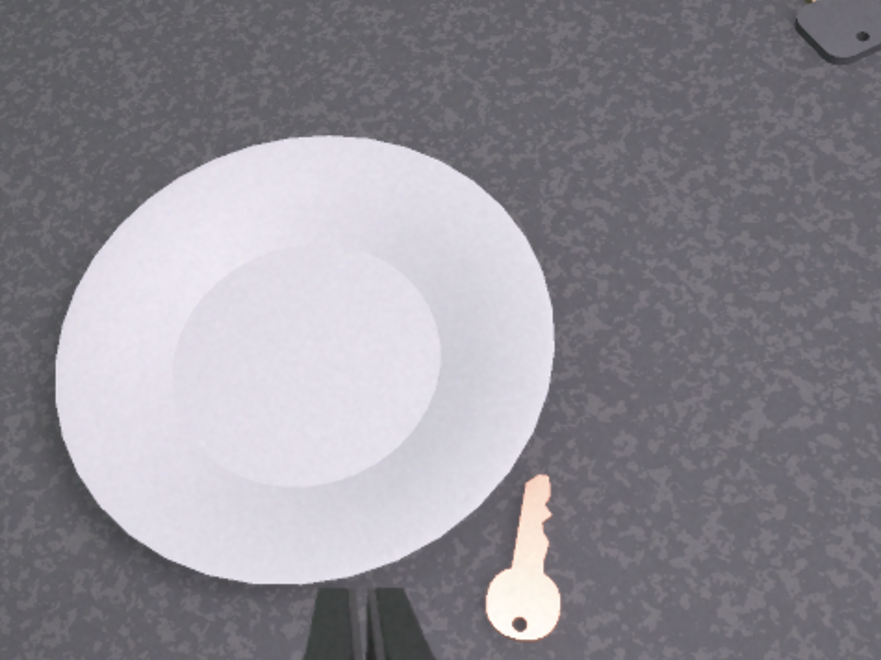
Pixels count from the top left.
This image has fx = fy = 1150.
[request] Depth estimate for the key near (839, 17), please. Use inches. Tell me briefly.
[reply] I'd estimate 14.5 inches.
[request] Depth estimate for the key near (527, 575), please. Use inches. Tell me briefly.
[reply] I'd estimate 11.8 inches.
[request] Depth estimate for the plate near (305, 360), please. Use inches. Tell me briefly.
[reply] I'd estimate 13.6 inches.
[request] Depth estimate for the point at (95, 119), please. Use inches. Tell me briefly.
[reply] I'd estimate 16.3 inches.
[request] Depth estimate for the point at (460, 631), please. Use inches. Tell me briefly.
[reply] I'd estimate 11.8 inches.
[request] Depth estimate for the point at (624, 558), please. Use inches. Tell me briefly.
[reply] I'd estimate 11.8 inches.
